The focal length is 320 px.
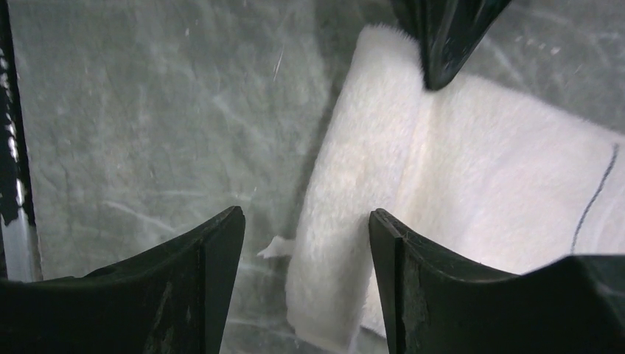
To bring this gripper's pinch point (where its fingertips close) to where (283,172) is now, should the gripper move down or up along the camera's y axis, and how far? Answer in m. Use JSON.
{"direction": "up", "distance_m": 0.020}

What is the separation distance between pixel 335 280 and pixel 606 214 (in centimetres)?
18.0

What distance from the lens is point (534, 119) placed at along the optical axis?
0.619 ft

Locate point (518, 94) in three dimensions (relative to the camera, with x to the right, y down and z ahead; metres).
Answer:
(0.119, -0.048, 0.189)

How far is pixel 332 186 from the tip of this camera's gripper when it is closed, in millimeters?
20

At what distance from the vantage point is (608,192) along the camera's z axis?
0.198 meters

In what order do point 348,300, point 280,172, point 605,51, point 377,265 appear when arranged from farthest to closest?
point 605,51 > point 280,172 > point 348,300 > point 377,265

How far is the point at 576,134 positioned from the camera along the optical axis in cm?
19.6

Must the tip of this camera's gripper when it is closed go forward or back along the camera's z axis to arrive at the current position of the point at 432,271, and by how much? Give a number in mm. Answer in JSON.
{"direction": "back", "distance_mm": 76}

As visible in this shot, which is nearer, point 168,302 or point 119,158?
point 168,302

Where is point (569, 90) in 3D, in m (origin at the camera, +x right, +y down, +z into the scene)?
(0.177, -0.060, 0.222)

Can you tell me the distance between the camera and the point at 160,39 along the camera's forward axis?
16.9cm

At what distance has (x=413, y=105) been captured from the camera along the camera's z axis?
174 mm

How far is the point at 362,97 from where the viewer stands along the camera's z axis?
0.547 ft

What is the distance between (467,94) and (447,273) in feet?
0.479

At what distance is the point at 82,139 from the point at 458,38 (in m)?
0.197

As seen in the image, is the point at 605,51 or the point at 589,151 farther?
the point at 605,51

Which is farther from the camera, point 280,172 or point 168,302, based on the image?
point 280,172

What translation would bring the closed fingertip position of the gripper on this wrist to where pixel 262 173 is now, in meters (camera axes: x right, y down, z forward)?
(-0.025, -0.020, 0.027)

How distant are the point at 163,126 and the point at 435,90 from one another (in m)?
0.151

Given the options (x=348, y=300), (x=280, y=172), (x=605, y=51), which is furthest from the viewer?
(x=605, y=51)

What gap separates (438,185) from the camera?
17.9 cm

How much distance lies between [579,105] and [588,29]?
0.187 feet

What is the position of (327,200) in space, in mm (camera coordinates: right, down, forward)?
(5, 12, 157)

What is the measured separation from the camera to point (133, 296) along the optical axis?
63mm

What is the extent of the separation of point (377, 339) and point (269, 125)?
13.7cm

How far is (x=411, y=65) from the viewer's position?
17.5cm
